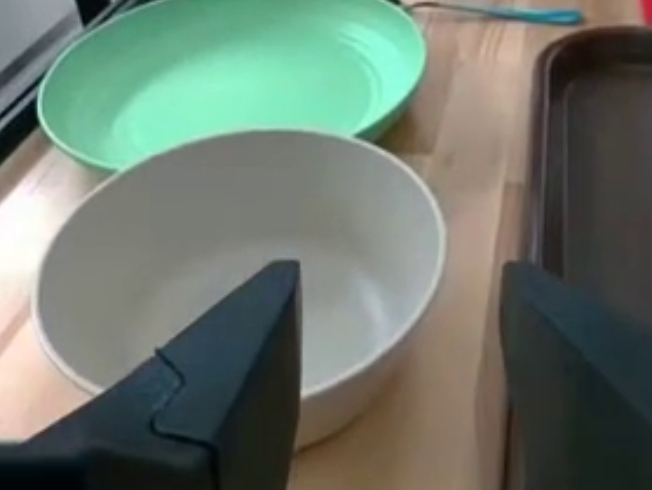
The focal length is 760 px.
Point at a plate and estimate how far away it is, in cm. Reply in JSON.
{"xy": [247, 57], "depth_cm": 57.1}
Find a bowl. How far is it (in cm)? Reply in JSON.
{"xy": [247, 200], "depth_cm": 39.1}
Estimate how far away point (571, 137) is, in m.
0.466
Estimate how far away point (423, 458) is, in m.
0.305
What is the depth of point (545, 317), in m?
0.088
